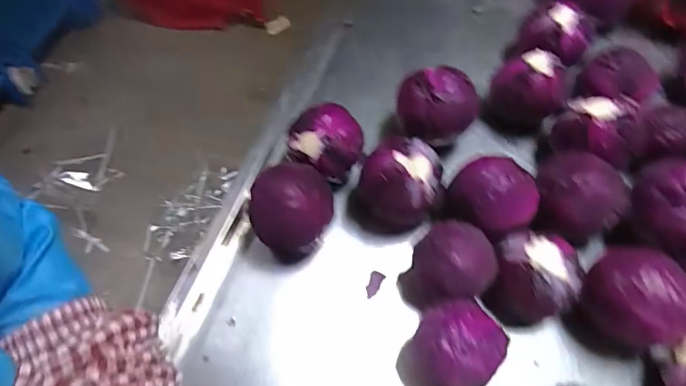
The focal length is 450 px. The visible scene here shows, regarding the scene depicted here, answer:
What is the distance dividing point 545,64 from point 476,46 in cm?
20.6

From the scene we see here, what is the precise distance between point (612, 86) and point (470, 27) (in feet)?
0.822

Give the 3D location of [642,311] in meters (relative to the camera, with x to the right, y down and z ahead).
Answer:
(0.320, 0.127, 0.478)

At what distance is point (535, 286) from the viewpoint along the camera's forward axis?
49.4cm

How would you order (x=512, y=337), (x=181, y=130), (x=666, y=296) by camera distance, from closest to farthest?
(x=666, y=296), (x=512, y=337), (x=181, y=130)

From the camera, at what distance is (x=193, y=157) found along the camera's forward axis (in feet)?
5.299

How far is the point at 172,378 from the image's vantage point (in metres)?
0.350

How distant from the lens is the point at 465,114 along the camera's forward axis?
0.611 m

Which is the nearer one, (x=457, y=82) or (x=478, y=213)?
(x=478, y=213)

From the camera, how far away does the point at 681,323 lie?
1.549ft

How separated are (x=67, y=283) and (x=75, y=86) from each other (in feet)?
5.263

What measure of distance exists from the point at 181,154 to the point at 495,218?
1.361 metres

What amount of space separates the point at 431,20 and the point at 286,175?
415 millimetres

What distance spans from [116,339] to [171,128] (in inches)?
57.10

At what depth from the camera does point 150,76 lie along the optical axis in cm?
166.6

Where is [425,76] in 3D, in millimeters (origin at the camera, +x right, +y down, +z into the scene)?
(111, -156, 599)

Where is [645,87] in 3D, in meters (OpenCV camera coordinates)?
(0.462, -0.161, 0.682)

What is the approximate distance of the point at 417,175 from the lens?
53.0 centimetres

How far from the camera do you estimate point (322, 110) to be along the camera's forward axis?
576 millimetres

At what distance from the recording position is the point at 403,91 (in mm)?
634

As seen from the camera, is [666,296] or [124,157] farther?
[124,157]

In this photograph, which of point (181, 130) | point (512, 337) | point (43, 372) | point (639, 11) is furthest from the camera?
point (181, 130)

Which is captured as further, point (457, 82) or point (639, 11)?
point (639, 11)
